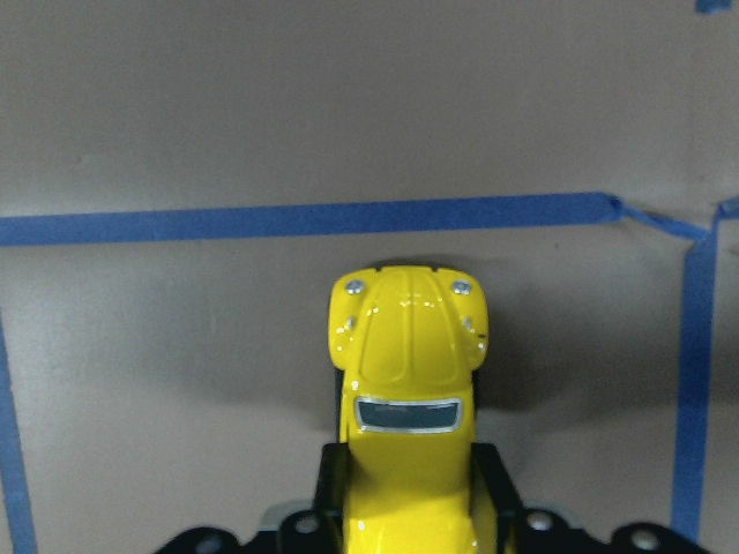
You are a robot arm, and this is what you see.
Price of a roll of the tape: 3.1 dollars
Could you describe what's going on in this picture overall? A yellow toy car sits on a plain greyish surface, seen from above between the dark jaws of a gripper. Strips of blue tape mark out lines around it.
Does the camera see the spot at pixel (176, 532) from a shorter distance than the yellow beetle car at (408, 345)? no
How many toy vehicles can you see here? Just one.
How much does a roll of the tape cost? 3.1 dollars
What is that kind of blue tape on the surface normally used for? It is normally used for masking off edges when painting or for marking areas.
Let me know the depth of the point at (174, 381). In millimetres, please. Maybe 190 millimetres.
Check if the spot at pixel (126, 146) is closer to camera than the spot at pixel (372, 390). no
